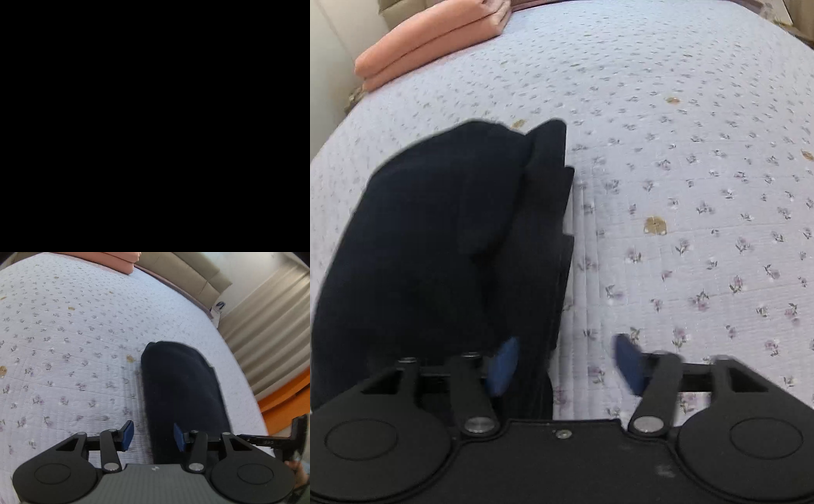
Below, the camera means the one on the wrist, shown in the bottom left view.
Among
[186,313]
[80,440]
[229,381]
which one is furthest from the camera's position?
[186,313]

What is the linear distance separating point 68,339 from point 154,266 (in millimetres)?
1305

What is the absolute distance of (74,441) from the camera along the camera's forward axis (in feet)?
0.270

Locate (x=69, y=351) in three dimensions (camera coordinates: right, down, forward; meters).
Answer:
(-0.164, -0.069, 0.236)

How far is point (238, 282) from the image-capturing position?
4.129 ft

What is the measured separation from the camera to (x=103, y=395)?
0.787ft

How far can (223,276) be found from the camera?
1130 millimetres

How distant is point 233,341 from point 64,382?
1.907 metres

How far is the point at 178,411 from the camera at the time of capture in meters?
0.220

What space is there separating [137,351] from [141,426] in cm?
19.3

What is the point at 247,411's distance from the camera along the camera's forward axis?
0.675m

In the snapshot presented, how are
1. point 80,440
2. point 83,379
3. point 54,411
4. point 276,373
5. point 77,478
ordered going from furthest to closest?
point 276,373, point 83,379, point 54,411, point 80,440, point 77,478

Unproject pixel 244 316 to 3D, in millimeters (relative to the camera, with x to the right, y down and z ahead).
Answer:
(1154, -918, 1447)

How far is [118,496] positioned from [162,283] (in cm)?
144.4

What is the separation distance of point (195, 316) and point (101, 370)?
3.329 ft

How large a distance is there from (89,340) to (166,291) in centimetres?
96.4

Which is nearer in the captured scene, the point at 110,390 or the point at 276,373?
the point at 110,390

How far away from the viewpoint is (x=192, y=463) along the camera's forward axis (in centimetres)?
6.1

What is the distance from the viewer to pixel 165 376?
0.258 m

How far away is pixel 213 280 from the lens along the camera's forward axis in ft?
3.890

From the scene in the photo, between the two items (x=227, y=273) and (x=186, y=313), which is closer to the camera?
(x=186, y=313)

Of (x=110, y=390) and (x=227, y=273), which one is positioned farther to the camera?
(x=227, y=273)

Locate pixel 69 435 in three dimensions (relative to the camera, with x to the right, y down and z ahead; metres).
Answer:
(-0.121, 0.068, 0.170)
